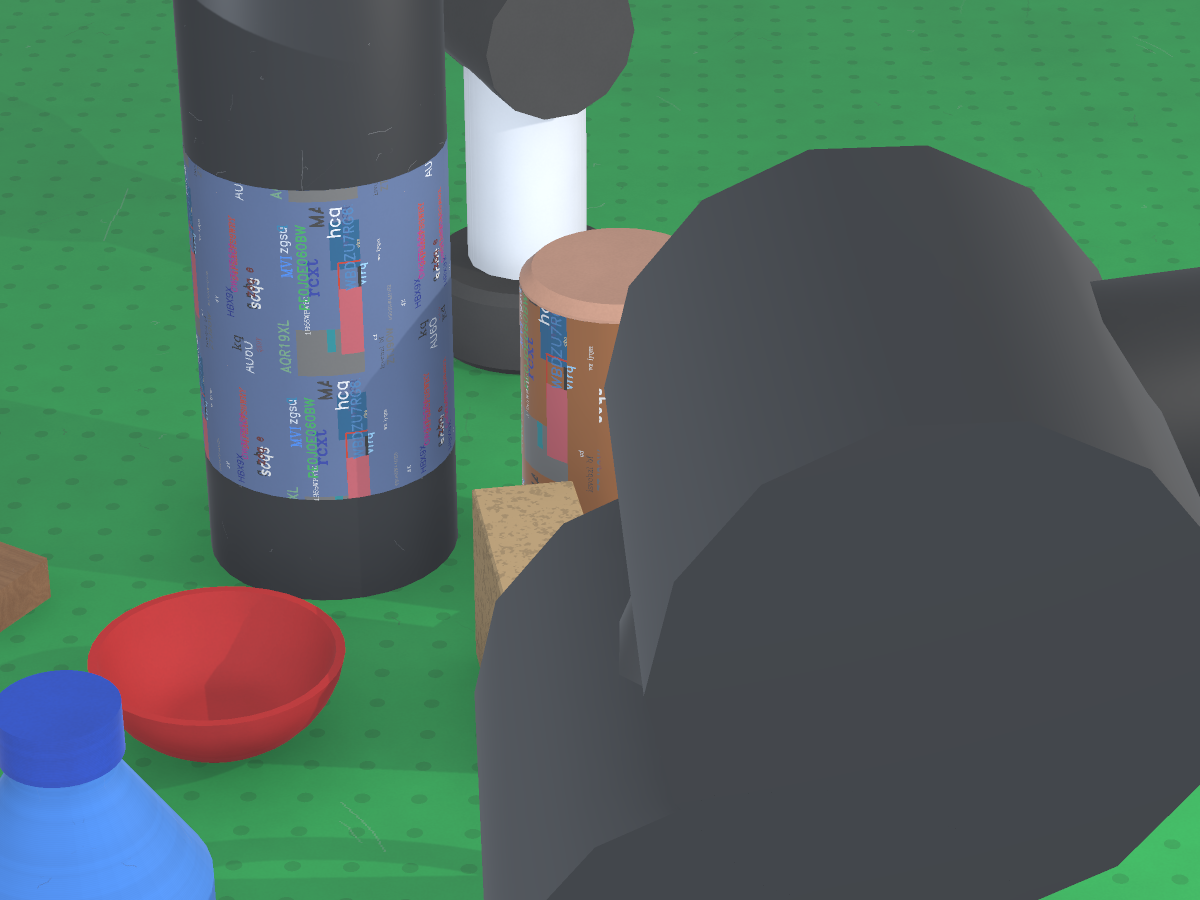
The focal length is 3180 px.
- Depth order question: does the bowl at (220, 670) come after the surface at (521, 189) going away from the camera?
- no
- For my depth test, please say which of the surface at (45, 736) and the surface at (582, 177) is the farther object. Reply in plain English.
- Farther: the surface at (582, 177)
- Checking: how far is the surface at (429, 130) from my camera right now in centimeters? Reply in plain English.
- I'd say 104.0 centimetres.
